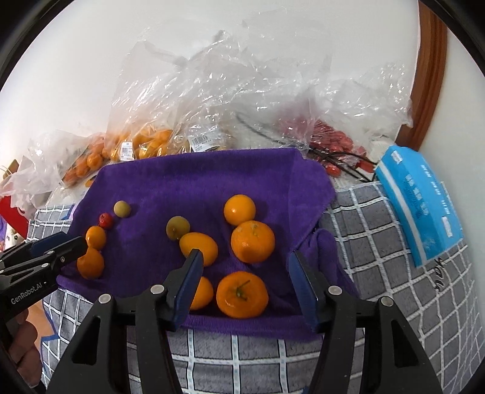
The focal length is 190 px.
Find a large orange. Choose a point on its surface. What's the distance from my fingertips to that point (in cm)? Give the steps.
Where the fingertips would meet: at (247, 257), depth: about 12.9 cm
Large orange: at (253, 238), depth: about 16.5 cm
Forward = object depth - fingertip depth = 16.5 - 12.9 = 3.6 cm
Right of the fingertips: about 0.5 cm
Down from the fingertips: about -0.8 cm
Total distance = sqrt(forward^2 + right^2 + down^2) = sqrt(3.6^2 + 0.5^2 + (-0.8)^2) = 3.7 cm
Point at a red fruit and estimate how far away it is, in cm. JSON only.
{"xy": [105, 222], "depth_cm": 20.3}
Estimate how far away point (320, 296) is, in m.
0.066
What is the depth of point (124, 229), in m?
0.211
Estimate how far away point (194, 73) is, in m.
0.232
